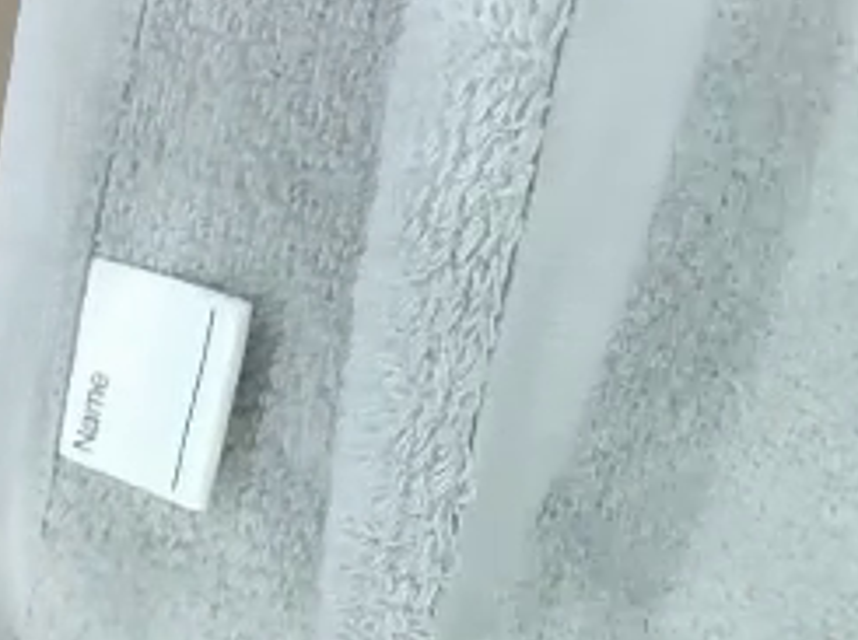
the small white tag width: 24 millimetres
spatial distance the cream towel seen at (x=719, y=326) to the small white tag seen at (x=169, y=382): 80 millimetres
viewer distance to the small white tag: 182 millimetres
